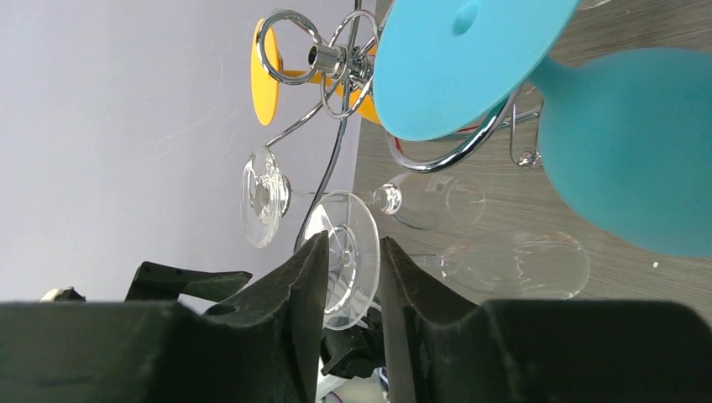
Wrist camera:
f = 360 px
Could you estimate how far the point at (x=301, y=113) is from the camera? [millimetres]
About 829 mm.
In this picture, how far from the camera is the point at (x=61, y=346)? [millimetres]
I'd say 32 mm.
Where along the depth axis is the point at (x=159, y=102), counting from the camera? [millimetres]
It's 686 mm away.
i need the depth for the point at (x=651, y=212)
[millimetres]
Its depth is about 139 mm.
